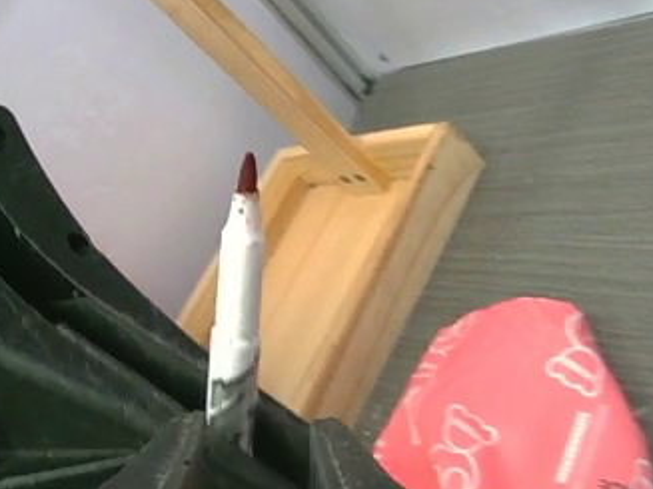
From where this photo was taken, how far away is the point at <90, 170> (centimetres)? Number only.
75.3
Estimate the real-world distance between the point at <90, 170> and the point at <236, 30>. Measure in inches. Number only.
8.6
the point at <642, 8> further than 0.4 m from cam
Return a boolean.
True
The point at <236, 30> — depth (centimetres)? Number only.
63.1
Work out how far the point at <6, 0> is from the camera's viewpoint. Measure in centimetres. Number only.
70.1
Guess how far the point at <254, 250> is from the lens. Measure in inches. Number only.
5.6
